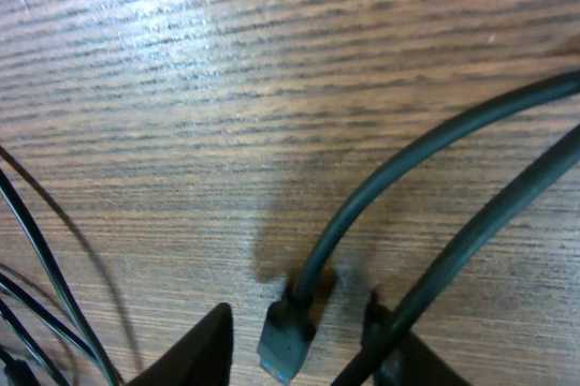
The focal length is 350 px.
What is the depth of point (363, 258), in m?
0.091
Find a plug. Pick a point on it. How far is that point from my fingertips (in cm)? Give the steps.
Where the fingertips would meet: at (303, 319), depth ≈ 9.5 cm
Plug: at (289, 330), depth ≈ 9.6 cm
Ahead = object depth − fingertip depth = 9.6 − 9.5 = 0.1 cm
Right of the fingertips ≈ -0.4 cm
Down from the fingertips ≈ 0.4 cm
Straight-line distance = √(ahead² + right² + down²) = √(0.1² + (-0.4)² + 0.4²) = 0.6 cm
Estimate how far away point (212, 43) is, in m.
0.076
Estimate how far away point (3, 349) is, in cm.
16.9
